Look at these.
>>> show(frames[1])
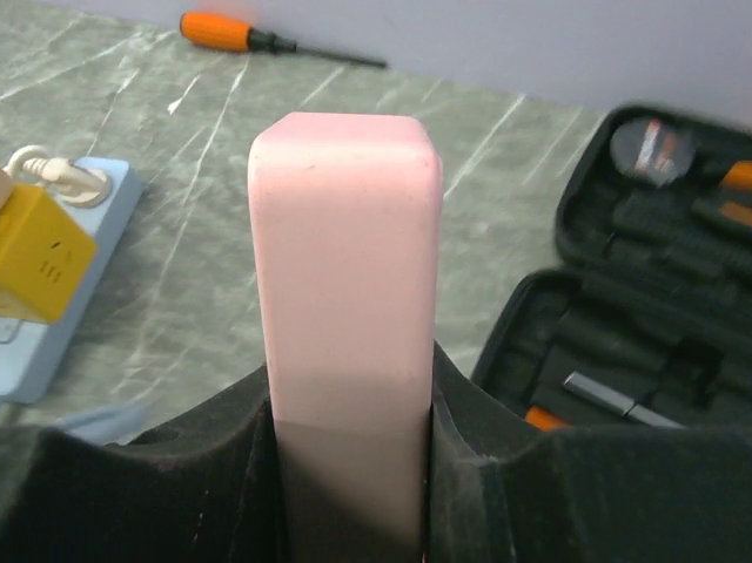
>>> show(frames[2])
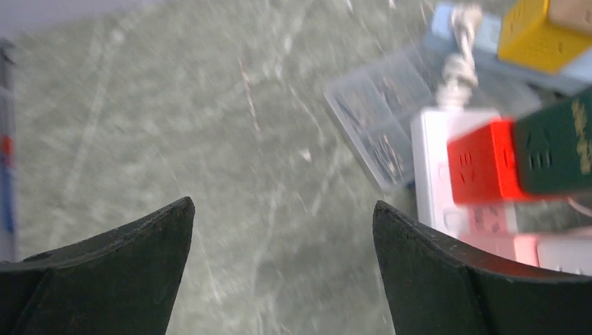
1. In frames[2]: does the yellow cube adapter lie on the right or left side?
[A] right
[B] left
[A] right
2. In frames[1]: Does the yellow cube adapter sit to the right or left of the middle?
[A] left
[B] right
[A] left
